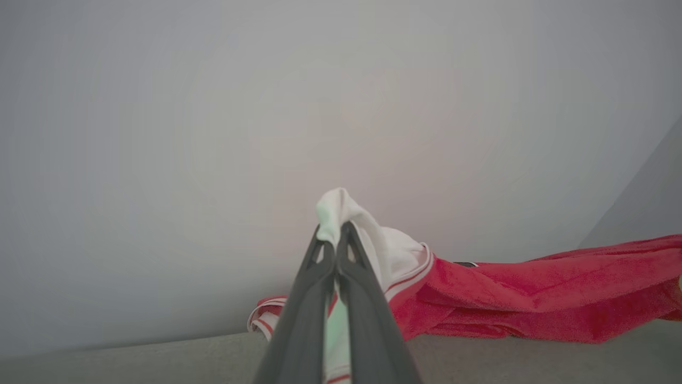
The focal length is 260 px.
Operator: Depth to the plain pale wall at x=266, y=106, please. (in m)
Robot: 0.238 m
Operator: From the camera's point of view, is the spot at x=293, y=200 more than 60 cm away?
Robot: no
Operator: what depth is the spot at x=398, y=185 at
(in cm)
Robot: 31.7 cm
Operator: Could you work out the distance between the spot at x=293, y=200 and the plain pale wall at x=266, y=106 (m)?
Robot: 0.109 m
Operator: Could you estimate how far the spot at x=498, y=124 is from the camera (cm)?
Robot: 29.4 cm
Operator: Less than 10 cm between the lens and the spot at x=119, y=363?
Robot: no
